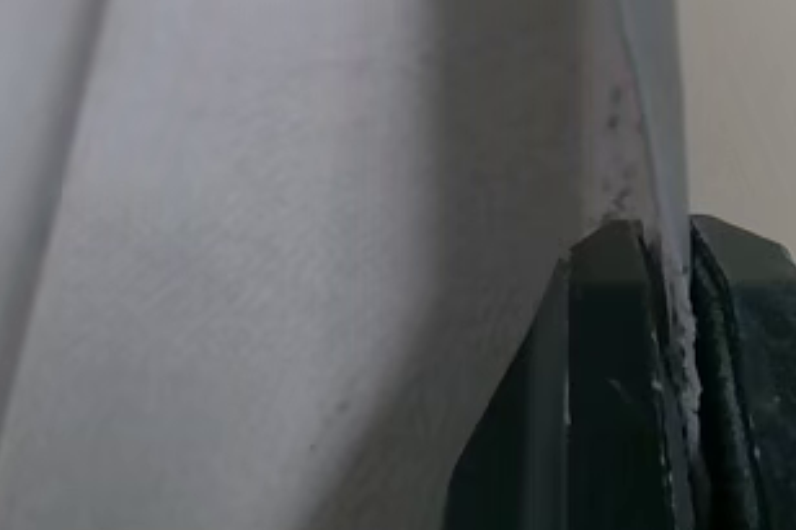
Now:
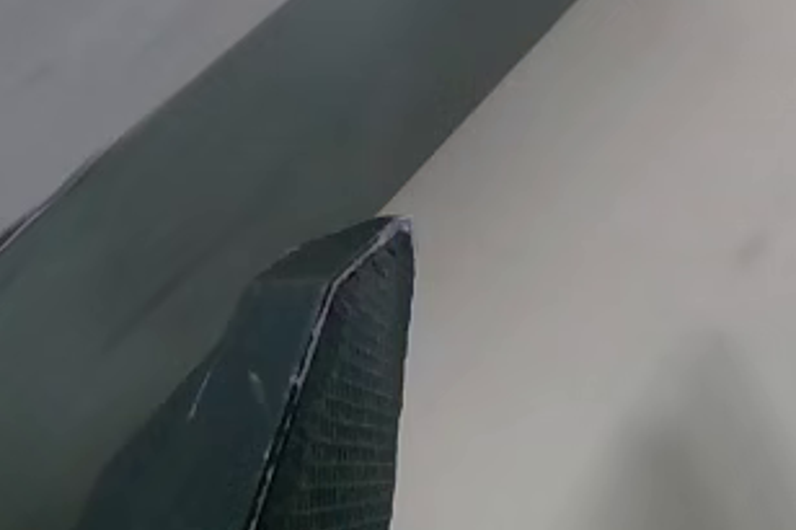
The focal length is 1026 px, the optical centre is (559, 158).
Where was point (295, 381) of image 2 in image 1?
on the gripper
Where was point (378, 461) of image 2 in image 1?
on the gripper
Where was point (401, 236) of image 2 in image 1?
on the gripper
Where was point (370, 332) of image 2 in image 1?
on the gripper
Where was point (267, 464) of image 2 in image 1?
on the gripper
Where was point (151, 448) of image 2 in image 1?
on the gripper
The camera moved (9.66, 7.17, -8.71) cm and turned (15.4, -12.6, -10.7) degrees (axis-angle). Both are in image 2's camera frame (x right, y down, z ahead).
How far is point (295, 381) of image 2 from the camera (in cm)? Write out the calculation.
Match in image 1: it moves with the camera, so can't triangulate
Depth by eye ≈ 6.9 cm
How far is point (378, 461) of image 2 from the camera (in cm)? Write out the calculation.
Match in image 1: it moves with the camera, so can't triangulate
Depth by eye ≈ 9.0 cm
